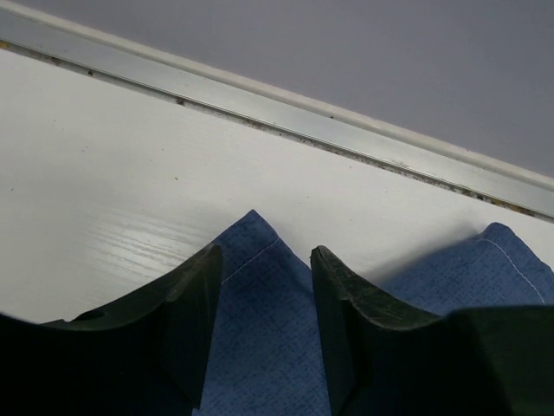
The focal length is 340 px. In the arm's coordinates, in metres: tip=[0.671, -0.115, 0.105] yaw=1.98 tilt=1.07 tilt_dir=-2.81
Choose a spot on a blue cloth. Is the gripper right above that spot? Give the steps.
Blue cloth: at (491, 269)
Spot straight below the gripper: (262, 252)
Gap right in the image: about 0.143 m
Gap up in the image: about -0.010 m
Image right, in the arm's axes = (cos(yaw), sin(yaw)) = (cos(1.98), sin(1.98)) = (-0.398, 0.917)
Image up, in the arm's axes = (-sin(yaw), cos(yaw)) = (-0.917, -0.398)
Move = gap right * image right + gap up * image up = 0.143 * (-0.398, 0.917) + (-0.010) * (-0.917, -0.398) = (-0.048, 0.135) m
New position = tip + move = (0.671, -0.115) + (-0.048, 0.135) = (0.623, 0.020) m
Distance to move = sqrt((-0.048)^2 + 0.135^2) = 0.143 m
Lined up (within 0.02 m)? 0.143 >= 0.02, so no
